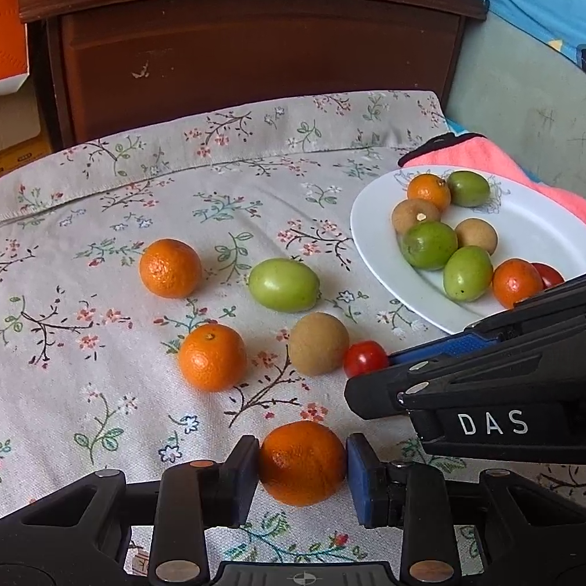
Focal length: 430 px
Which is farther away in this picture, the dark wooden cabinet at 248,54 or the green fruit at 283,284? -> dark wooden cabinet
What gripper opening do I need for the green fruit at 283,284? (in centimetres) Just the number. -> 3.8
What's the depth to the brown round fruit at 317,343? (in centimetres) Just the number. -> 18.8
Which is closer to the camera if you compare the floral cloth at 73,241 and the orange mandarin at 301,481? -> orange mandarin
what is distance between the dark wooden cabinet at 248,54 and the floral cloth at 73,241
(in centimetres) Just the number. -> 22.7
